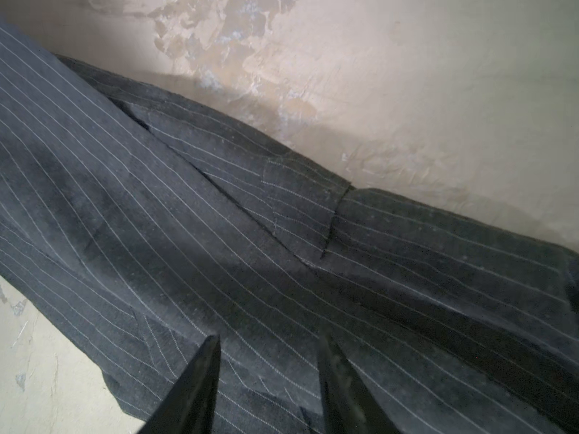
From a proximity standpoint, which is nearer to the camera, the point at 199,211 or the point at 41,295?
the point at 199,211

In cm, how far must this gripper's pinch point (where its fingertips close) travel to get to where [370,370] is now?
5.8

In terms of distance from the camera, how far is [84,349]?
7.67 inches

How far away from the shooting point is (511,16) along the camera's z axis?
0.148 m

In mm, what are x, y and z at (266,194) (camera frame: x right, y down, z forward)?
(-15, -13, 147)

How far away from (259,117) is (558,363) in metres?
0.210

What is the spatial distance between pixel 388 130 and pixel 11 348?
0.412 metres

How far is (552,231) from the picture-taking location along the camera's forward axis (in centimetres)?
14.4

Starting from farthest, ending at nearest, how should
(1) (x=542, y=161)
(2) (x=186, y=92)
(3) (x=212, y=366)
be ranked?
(2) (x=186, y=92), (1) (x=542, y=161), (3) (x=212, y=366)

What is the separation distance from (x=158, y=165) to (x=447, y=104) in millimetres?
189

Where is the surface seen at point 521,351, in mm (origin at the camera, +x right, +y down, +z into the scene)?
(116, 64, 134)

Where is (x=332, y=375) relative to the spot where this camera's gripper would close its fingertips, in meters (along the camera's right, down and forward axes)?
(0.022, -0.003, -0.017)

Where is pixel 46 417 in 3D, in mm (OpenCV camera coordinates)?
(-243, 188, 225)

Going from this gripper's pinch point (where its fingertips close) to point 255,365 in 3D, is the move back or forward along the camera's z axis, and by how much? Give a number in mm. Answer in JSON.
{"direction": "forward", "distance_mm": 36}

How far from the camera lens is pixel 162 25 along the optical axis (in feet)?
0.650

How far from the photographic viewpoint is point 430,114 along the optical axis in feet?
0.512

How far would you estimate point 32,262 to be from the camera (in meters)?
0.214

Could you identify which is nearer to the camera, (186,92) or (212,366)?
(212,366)

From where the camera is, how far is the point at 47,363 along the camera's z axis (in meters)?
0.225

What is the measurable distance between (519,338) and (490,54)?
0.480 feet

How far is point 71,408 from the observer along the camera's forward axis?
0.218 meters

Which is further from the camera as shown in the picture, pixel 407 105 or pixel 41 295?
pixel 41 295

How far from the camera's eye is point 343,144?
0.167 m

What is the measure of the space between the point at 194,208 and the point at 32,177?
0.375ft

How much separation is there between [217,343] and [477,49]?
202 mm

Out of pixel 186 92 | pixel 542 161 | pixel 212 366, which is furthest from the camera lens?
pixel 186 92

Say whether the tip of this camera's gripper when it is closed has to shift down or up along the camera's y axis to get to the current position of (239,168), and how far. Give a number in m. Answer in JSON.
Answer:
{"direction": "up", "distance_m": 0.078}
